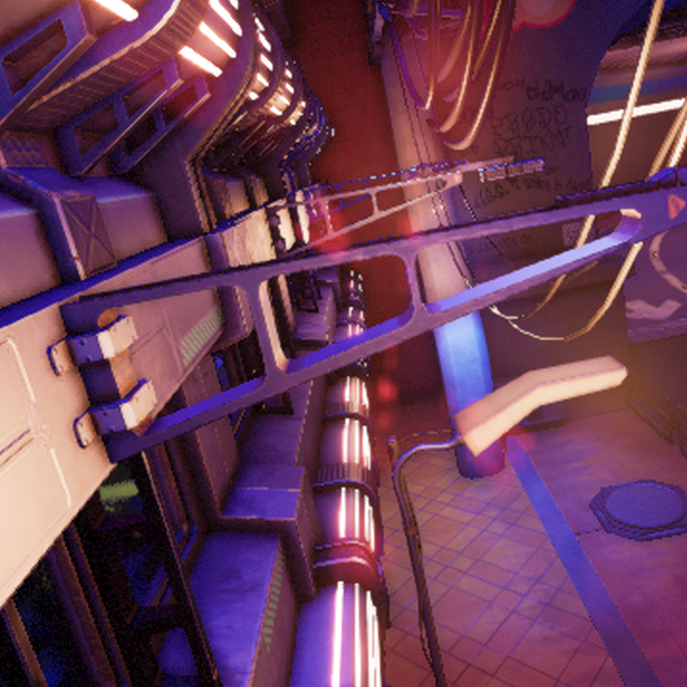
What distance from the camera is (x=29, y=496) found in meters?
1.90

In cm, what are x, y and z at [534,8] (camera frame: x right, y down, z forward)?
(513, -896, 1567)

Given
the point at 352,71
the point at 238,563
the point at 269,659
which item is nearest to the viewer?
the point at 269,659

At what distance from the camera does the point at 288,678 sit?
14.2 ft

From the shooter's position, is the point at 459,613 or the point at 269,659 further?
the point at 459,613

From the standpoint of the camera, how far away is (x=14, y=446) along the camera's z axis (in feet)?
6.15

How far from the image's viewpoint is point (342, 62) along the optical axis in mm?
18086

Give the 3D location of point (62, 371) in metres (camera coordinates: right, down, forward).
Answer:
(-0.94, 0.09, 2.17)

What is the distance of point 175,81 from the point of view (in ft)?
10.9

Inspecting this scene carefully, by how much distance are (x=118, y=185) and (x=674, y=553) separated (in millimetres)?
11537

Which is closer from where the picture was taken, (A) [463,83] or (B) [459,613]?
(A) [463,83]

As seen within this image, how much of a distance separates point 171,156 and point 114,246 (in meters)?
1.05

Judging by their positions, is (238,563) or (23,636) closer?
(23,636)

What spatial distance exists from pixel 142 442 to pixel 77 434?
25cm

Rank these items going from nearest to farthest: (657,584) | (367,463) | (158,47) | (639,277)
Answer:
(158,47) → (367,463) → (657,584) → (639,277)

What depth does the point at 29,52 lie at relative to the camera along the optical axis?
2.32 m

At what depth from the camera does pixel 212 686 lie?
135 inches

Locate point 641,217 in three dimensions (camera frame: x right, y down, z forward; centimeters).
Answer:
(108, -45, 210)

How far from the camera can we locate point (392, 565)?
1280 centimetres

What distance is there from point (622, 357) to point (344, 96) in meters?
11.5

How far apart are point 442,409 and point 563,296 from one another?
5.24 metres

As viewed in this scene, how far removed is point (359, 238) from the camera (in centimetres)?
1955

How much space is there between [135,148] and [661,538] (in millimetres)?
11718
